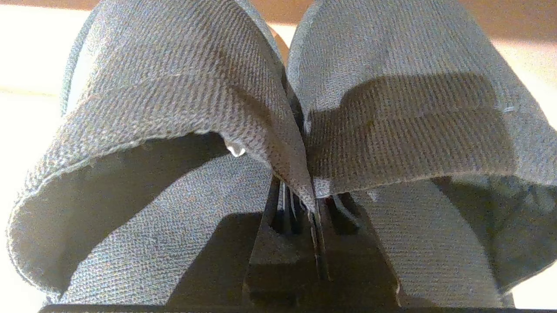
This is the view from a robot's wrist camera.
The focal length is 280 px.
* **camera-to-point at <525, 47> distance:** 186 mm
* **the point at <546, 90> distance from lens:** 185 mm
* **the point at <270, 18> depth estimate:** 200 mm
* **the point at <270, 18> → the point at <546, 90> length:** 194 mm
